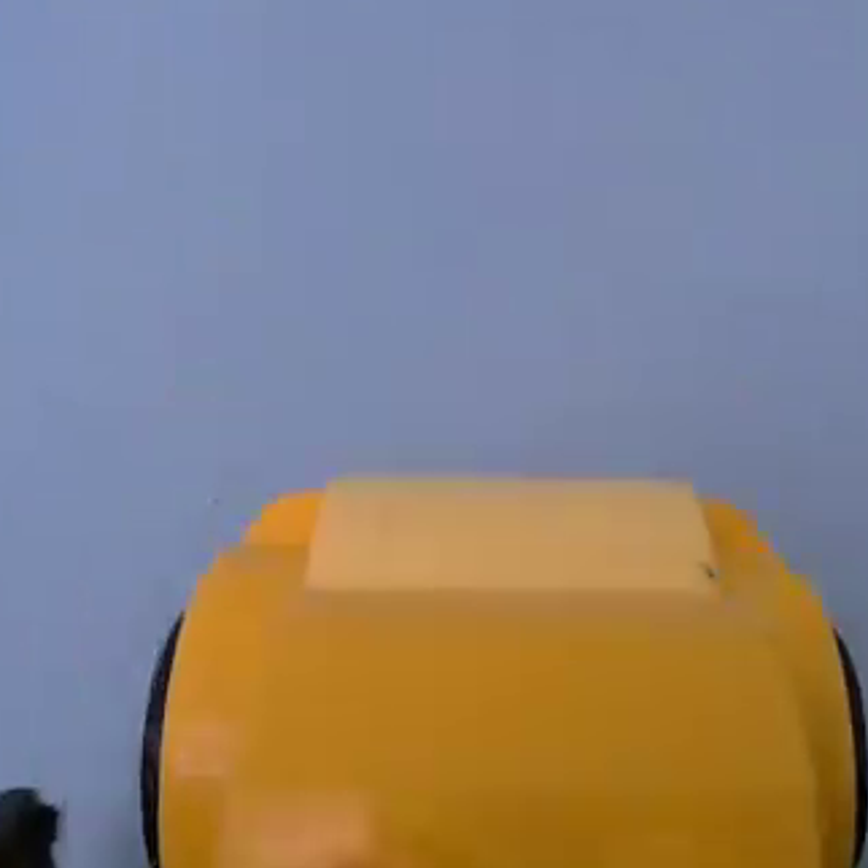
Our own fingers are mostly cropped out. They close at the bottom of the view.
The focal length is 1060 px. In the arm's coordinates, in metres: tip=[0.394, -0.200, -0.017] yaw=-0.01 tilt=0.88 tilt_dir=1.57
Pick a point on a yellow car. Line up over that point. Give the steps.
Yellow car: pixel (521, 713)
Where the gripper would land: (488, 844)
Offset right in the picture: about 0.003 m
Offset up in the picture: about 0.007 m
Picture right, in the arm's axes = (cos(yaw), sin(yaw)) = (cos(-0.01), sin(-0.01)) = (1.000, -0.010)
Picture up, in the arm's axes = (-sin(yaw), cos(yaw)) = (0.010, 1.000)
Move = offset right * picture right + offset up * picture up = 0.003 * (1.000, -0.010) + 0.007 * (0.010, 1.000) = (0.003, 0.007) m
New position = tip + move = (0.394, -0.200) + (0.003, 0.007) = (0.397, -0.193) m
Length of the move = sqrt(0.003^2 + 0.007^2) = 0.008 m
Lined up already (within 0.02 m)? 0.008 < 0.02, so yes
